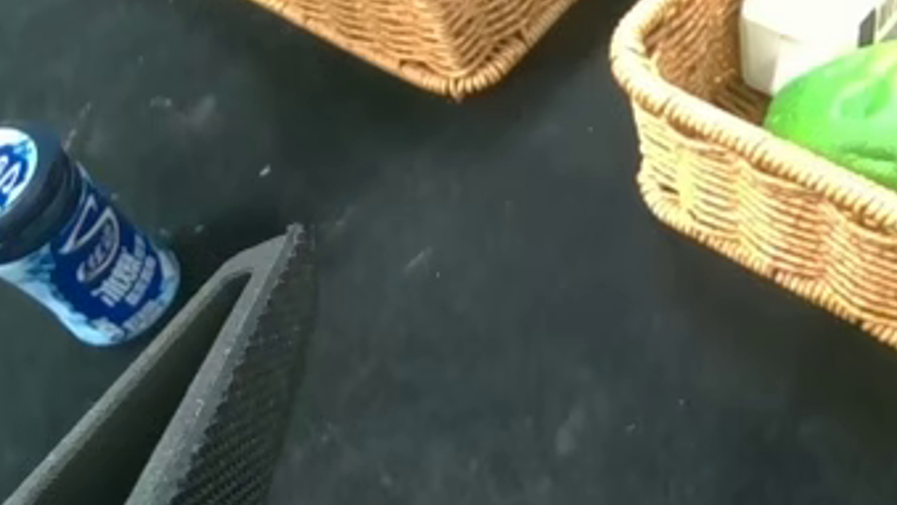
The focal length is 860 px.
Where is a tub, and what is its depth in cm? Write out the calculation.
Location: (54, 241)
Edge pixels: (8, 281), (100, 189)
Size in the image = √((100 - 8)² + (281 - 189)²) = 130 px
Physical size ≈ 4.4 cm
Depth = focal length × physical size / size in the image = 860 × 4.4 / 130 = 29.1 cm
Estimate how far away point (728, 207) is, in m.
0.279
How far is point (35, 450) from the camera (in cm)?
32.2
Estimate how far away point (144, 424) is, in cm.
9.2
